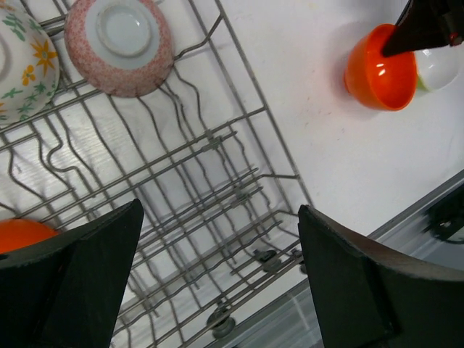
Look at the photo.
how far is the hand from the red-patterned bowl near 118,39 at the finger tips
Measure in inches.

around 8.5 in

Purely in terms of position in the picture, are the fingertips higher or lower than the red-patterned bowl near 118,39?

lower

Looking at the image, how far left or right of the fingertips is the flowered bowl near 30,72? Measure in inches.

7.2 in left

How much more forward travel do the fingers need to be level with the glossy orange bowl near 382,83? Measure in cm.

around 28.8 cm

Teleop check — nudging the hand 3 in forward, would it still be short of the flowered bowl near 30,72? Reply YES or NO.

YES

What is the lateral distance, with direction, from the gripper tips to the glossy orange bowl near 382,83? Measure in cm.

22.3 cm right

